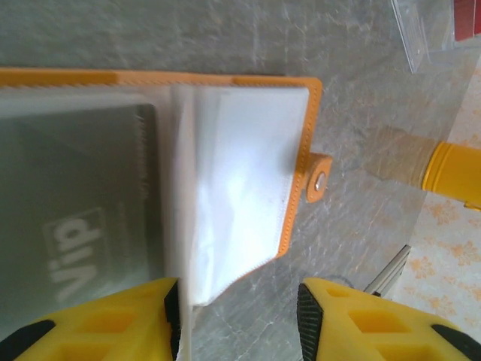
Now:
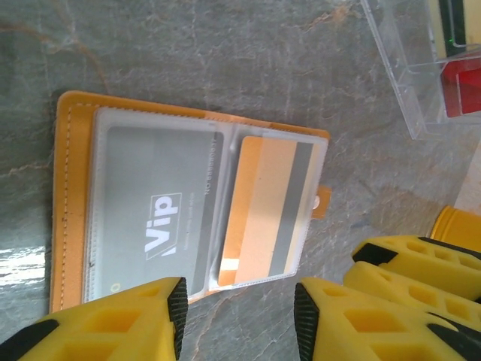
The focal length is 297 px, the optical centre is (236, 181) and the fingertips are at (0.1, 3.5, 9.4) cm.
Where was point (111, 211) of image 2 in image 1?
out of view
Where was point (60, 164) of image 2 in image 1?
out of view
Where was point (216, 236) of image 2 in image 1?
[174, 247]
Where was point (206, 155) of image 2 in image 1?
[131, 143]
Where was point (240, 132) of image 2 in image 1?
[185, 99]
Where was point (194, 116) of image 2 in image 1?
[96, 84]
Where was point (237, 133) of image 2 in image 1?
[181, 100]
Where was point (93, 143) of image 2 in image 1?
out of view
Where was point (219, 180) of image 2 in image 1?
[161, 175]
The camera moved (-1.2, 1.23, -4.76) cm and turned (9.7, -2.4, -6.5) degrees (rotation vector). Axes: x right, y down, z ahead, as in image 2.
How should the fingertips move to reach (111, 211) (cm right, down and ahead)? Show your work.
Same point in image 1: out of view, so can't triangulate
Estimated depth ≈ 11.2 cm
Right of the camera = (x - centre x) × depth / focal length = (111 - 236) × 11.2 / 297 = -4.7 cm
Down from the camera = (y - centre y) × depth / focal length = (211 - 181) × 11.2 / 297 = 1.1 cm
From the fingertips = (right, down, depth) - fingertips = (-4.7, 1.1, 11.2) - (0.1, 3.5, 9.4) = (-4.8, -2.4, 1.8) cm
Is that point where the fingertips would close? no
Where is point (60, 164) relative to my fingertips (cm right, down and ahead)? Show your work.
Same point in image 1: out of view, so can't triangulate
Estimated depth ≈ 9.8 cm
Right of the camera = (x - centre x) × depth / focal length = (60 - 236) × 9.8 / 297 = -5.8 cm
Down from the camera = (y - centre y) × depth / focal length = (164 - 181) × 9.8 / 297 = -0.6 cm
From the fingertips = (right, down, depth) - fingertips = (-5.8, -0.6, 9.8) - (0.1, 3.5, 9.4) = (-5.9, -4.1, 0.4) cm
Is that point where the fingertips would close? no
